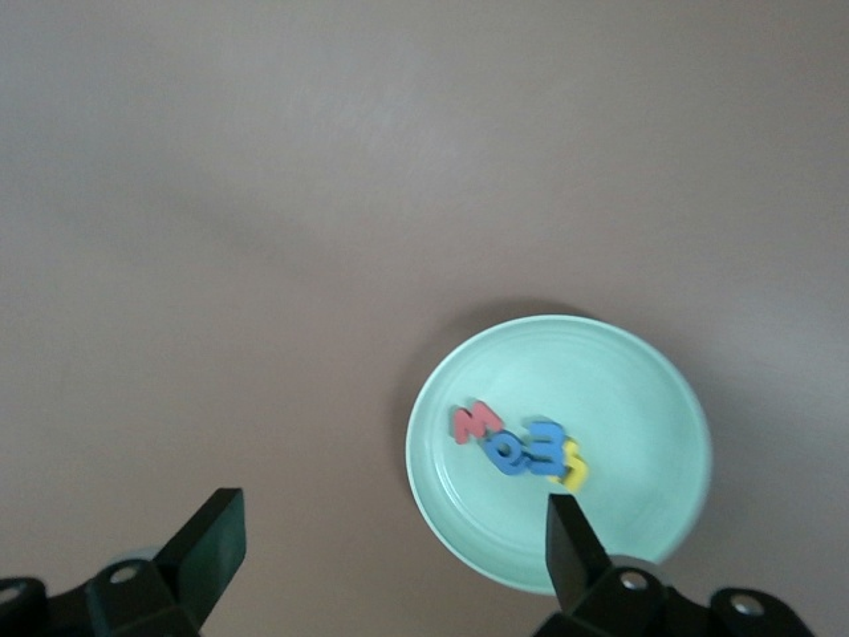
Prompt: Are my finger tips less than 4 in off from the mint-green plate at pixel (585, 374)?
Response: no

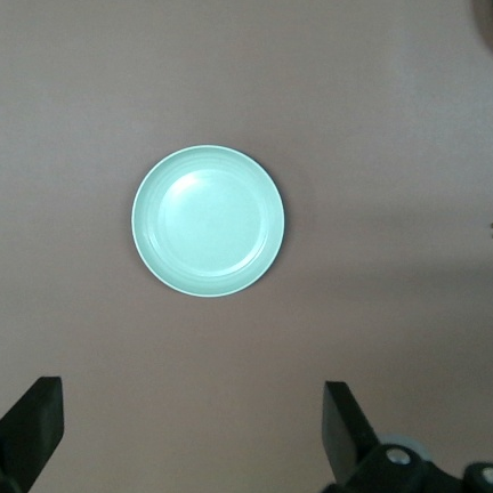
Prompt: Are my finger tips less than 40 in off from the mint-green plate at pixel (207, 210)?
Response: yes

